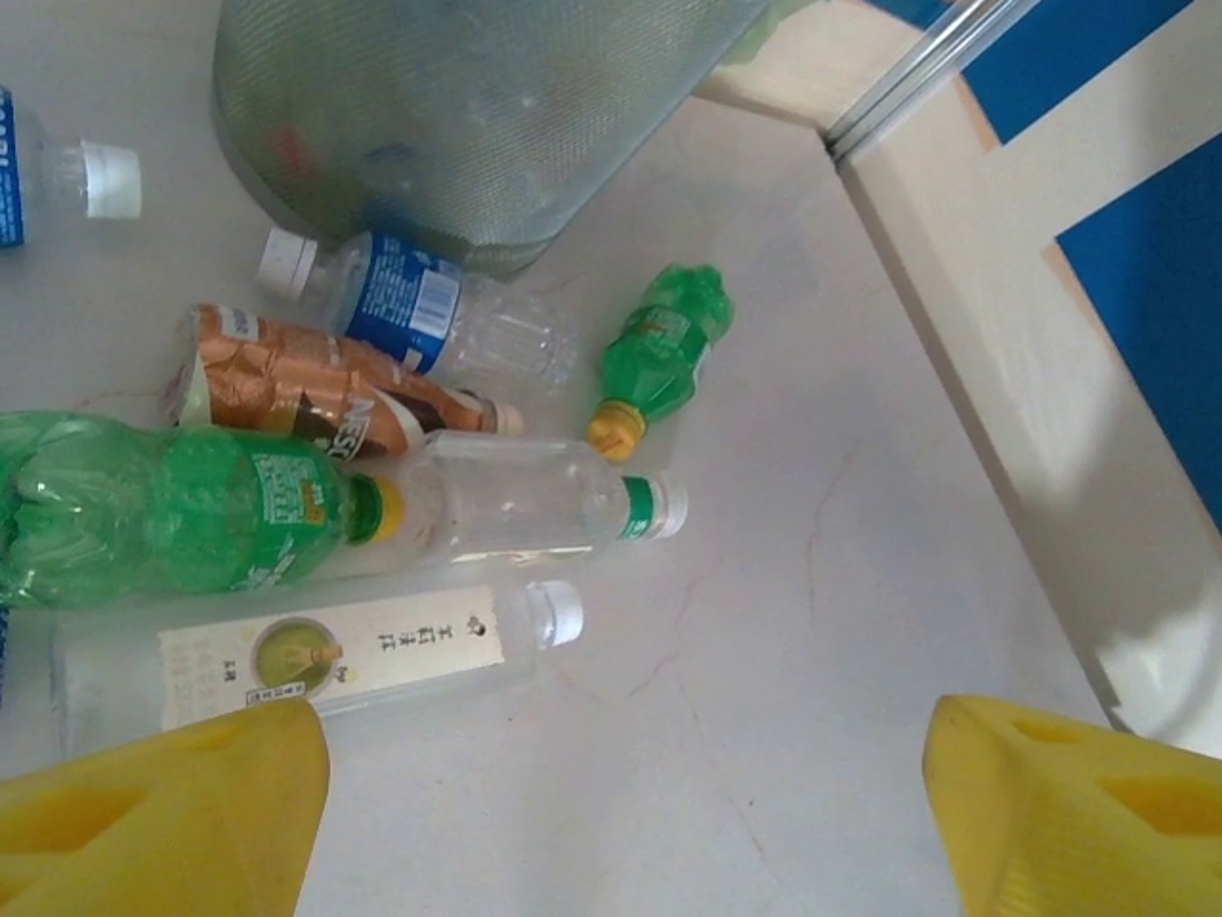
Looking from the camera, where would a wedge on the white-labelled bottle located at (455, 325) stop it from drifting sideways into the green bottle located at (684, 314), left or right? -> right
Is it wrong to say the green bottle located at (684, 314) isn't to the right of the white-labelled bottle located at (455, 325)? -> yes
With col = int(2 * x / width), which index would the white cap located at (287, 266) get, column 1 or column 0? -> column 0
